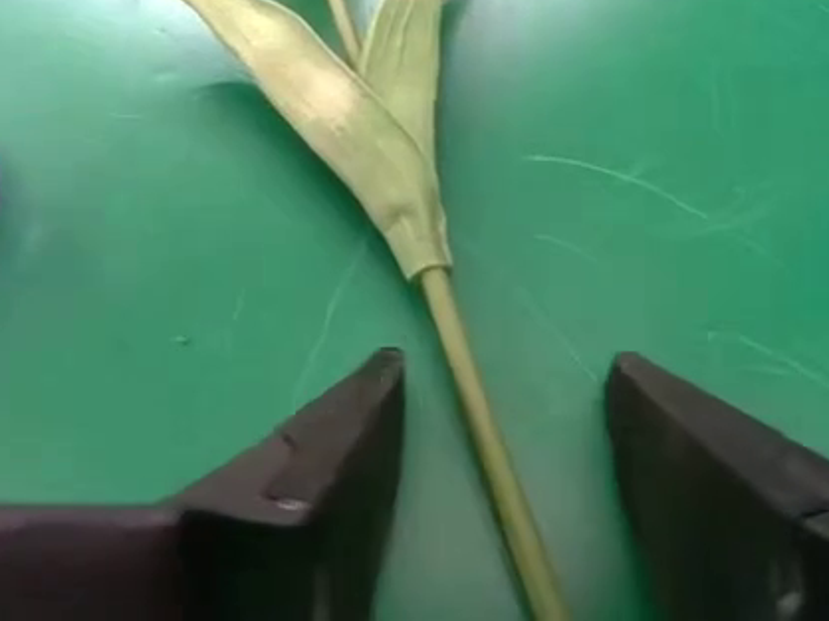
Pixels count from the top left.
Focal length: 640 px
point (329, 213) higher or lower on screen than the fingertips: higher
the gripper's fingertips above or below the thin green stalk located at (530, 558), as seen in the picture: above
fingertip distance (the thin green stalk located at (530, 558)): 1.1 in
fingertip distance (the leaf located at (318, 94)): 2.3 in
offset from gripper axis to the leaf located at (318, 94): left by 1.2 in and up by 1.8 in
